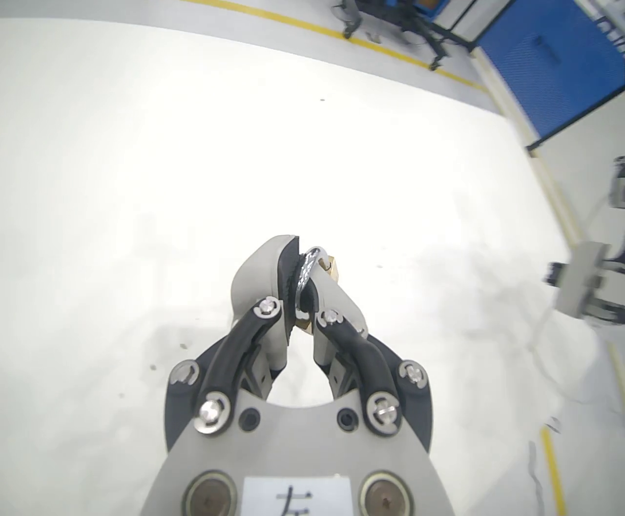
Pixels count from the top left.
camera range to the spot at pixel <425, 52> (centimeters) = 206.4
the spot at pixel <343, 88> range from camera (centimeters) = 32.9
direct distance the tabletop at <243, 171>–the spot at pixel <186, 244> (centimeters) = 9.2
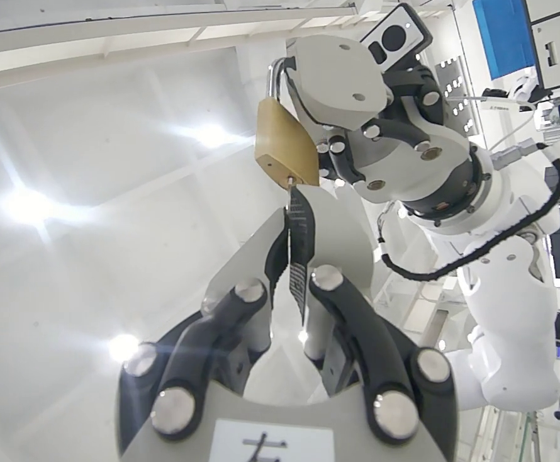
camera range to the spot at pixel <11, 356> (centimeters) = 204.8
the spot at pixel <240, 99> range from camera (centimeters) = 328.7
direct distance the spot at pixel <240, 99>–the spot at pixel <172, 192> (centimeters) = 134.4
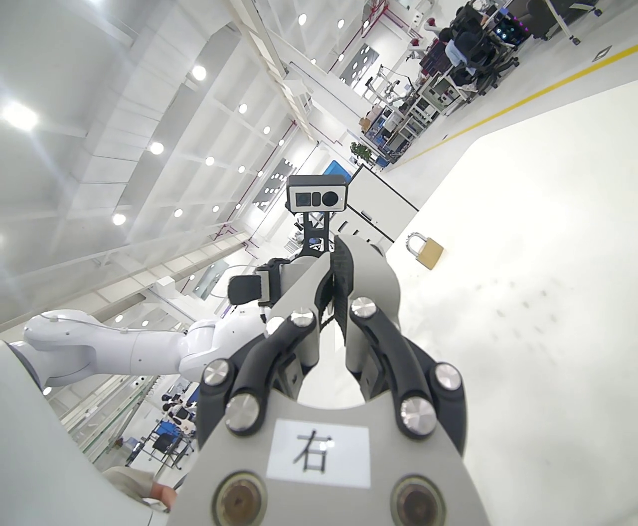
camera range to the spot at pixel <557, 448> (centimeters) = 13.3
the spot at pixel <67, 182> range from camera (centimeters) = 320.6
direct distance the padlock at <427, 251>–the spot at pixel <527, 352> (centimeters) = 23.2
